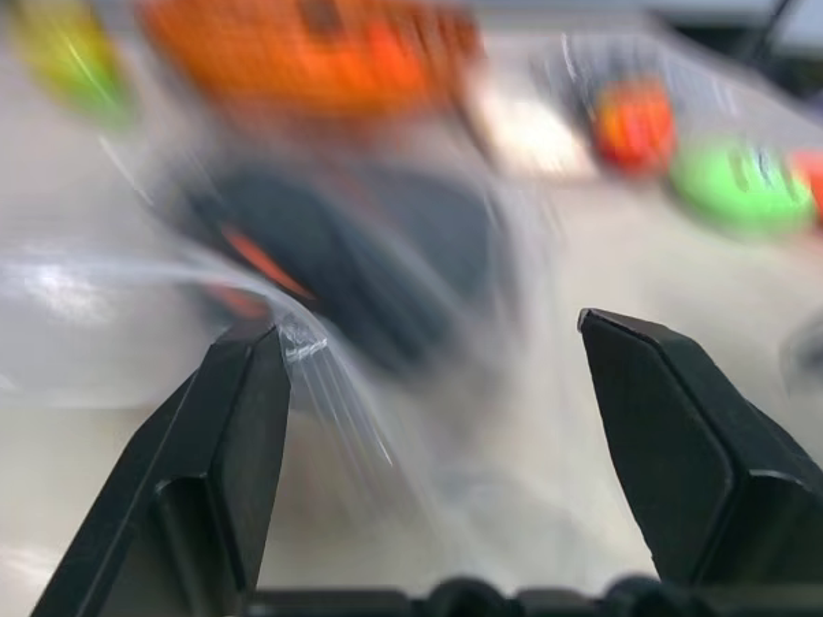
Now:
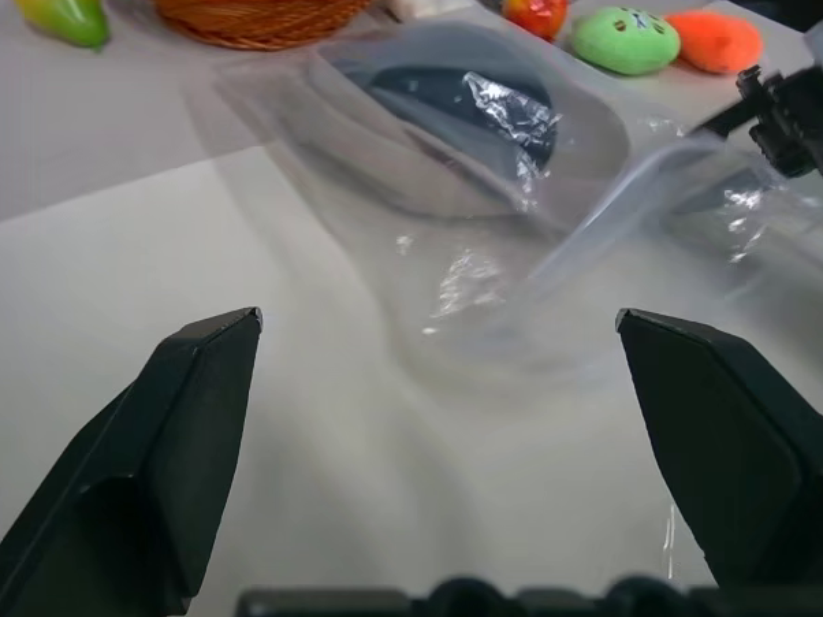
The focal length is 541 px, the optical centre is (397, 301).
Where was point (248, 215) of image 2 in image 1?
hidden
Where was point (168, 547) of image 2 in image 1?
on the gripper
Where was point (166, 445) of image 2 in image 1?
on the gripper
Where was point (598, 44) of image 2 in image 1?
[711, 199]
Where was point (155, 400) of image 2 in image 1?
on the gripper
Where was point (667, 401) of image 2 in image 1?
on the gripper
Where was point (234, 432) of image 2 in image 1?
on the gripper
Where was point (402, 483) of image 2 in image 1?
out of view
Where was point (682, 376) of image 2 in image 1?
on the gripper
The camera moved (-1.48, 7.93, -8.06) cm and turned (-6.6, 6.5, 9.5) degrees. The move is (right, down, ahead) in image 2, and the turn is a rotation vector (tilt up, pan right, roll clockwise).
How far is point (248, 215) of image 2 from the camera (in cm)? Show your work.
In image 1: hidden, so can't triangulate
Estimated depth ≈ 30.5 cm
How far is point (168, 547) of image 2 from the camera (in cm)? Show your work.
In image 1: it moves with the camera, so can't triangulate
Estimated depth ≈ 6.4 cm
